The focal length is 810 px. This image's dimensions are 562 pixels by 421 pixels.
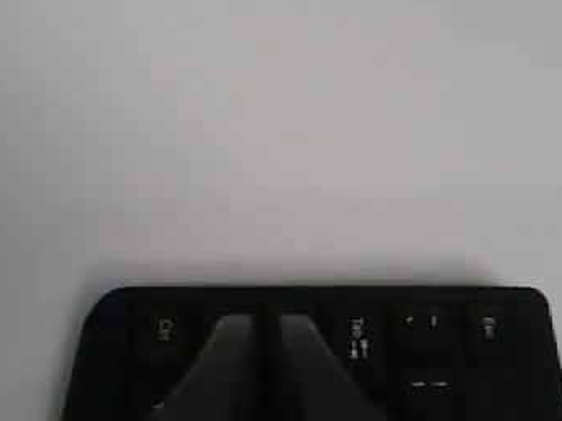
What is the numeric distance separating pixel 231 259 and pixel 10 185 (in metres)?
0.083

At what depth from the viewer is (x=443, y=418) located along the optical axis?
0.738 feet

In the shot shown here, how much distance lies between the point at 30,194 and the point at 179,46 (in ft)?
0.276

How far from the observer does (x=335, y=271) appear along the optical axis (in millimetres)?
270

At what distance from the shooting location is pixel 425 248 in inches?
10.87

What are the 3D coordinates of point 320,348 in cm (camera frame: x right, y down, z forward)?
(0.5, 1.8, 10.5)

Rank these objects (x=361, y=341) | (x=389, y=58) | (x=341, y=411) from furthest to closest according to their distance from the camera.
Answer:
(x=389, y=58)
(x=361, y=341)
(x=341, y=411)

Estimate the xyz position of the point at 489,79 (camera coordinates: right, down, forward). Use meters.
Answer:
(0.080, -0.051, 0.314)

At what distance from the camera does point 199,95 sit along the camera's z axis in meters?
0.305

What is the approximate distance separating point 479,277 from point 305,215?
6.1 cm

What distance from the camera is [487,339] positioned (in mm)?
236

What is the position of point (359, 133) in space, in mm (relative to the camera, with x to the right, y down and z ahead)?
(29, -29, 299)

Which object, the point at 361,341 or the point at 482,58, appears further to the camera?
the point at 482,58

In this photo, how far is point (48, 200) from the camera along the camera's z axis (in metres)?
0.279

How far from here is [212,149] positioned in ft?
0.961

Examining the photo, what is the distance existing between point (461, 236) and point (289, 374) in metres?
0.192

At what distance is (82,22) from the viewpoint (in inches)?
12.63

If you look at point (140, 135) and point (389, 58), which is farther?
point (389, 58)

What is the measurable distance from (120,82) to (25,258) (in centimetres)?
7.9

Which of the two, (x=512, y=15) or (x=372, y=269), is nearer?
(x=372, y=269)

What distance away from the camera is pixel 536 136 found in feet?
0.988

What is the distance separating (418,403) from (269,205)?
0.292ft

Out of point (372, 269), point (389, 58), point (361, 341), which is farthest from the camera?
point (389, 58)
